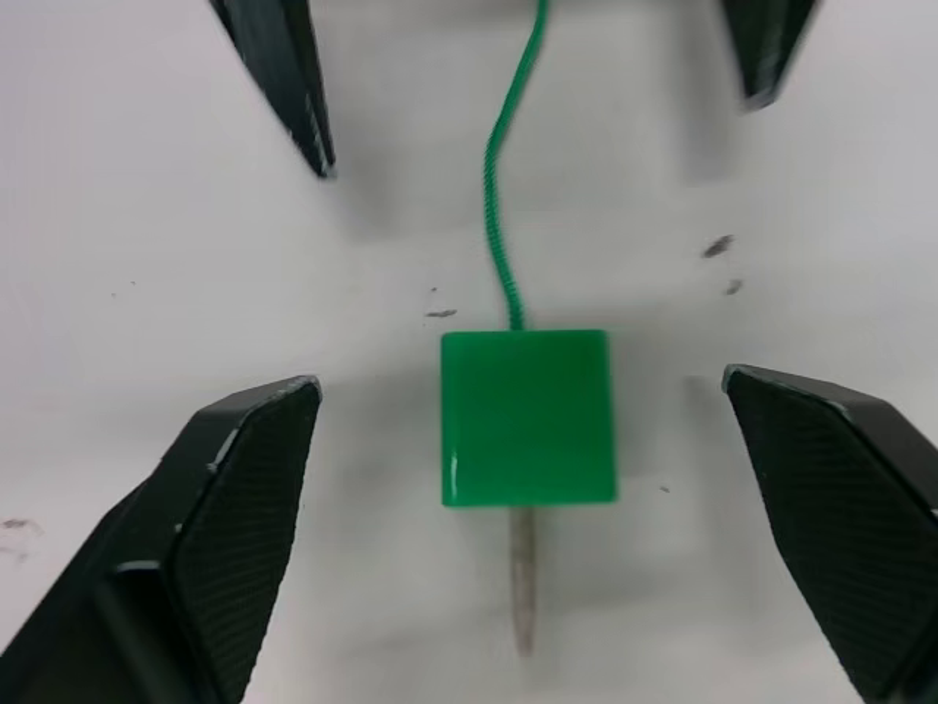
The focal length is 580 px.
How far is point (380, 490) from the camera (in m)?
0.110
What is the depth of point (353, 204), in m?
0.123
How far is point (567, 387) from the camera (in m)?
0.095
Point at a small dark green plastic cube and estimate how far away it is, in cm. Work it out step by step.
Position in the image: (525, 395)
Edges: (527, 332), (530, 505)
Size in the image = √((530 - 527)² + (505 - 332)²) = 173 px
True size ≈ 2.8 cm
Depth = focal length × true size / size in the image = 580 × 2.8 / 173 = 9.4 cm
